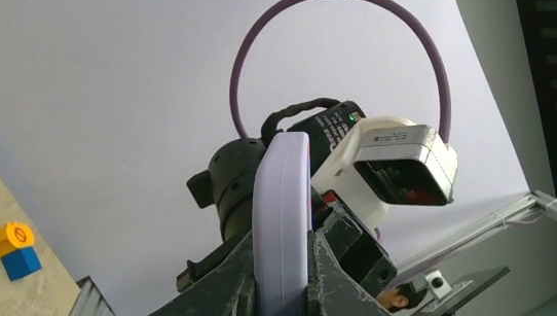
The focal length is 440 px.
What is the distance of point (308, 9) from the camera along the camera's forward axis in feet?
2.670

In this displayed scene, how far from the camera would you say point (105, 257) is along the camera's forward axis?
0.863 m

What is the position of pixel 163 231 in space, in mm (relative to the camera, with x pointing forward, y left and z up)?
(866, 219, -141)

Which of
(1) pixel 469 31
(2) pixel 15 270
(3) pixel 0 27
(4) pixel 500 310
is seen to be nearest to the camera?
(2) pixel 15 270

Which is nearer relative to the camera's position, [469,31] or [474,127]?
[474,127]

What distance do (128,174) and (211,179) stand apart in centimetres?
55.7

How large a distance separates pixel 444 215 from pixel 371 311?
94.1cm

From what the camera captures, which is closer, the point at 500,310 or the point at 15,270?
the point at 15,270

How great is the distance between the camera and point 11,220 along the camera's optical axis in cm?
73.8

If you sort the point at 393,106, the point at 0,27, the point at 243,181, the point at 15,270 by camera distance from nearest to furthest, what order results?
the point at 243,181 → the point at 15,270 → the point at 0,27 → the point at 393,106

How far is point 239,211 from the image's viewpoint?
265mm

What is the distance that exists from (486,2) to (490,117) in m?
1.696

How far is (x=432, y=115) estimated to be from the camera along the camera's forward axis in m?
0.904

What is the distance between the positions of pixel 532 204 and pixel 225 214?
35.27 inches

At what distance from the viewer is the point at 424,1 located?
2.789 ft

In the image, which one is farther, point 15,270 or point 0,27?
point 0,27

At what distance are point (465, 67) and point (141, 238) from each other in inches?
28.90

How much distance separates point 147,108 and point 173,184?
0.148 meters

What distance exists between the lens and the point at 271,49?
820 millimetres

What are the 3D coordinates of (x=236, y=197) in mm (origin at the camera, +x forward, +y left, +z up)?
(274, 25, -24)

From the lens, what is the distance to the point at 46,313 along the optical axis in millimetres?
707

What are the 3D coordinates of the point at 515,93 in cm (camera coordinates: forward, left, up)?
(246.7, -137.6, 37.6)

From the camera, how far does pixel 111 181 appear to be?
0.828 m
